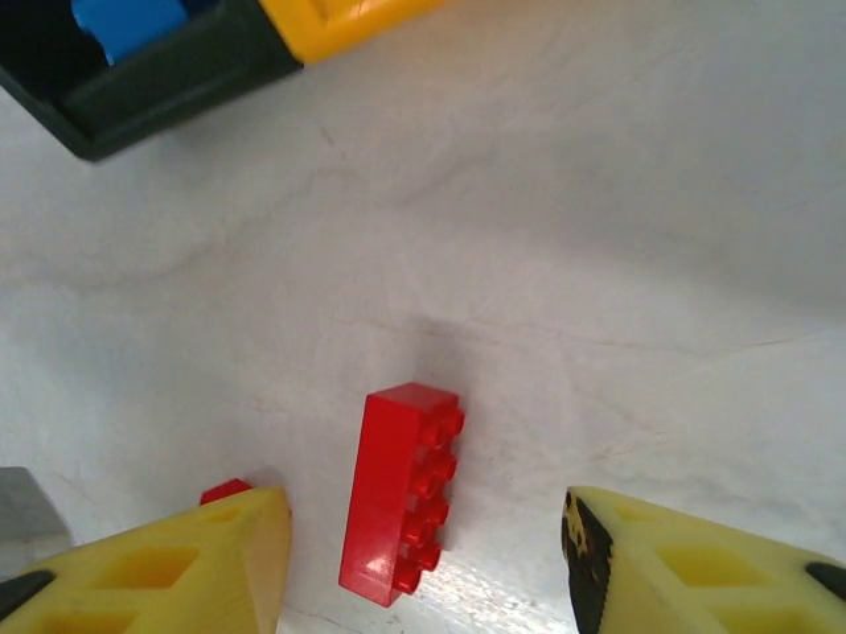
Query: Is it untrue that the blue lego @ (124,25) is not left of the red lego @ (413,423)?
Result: yes
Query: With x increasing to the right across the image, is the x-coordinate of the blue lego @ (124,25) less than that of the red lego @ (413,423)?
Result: yes
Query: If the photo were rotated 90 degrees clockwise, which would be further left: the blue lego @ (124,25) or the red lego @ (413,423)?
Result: the red lego
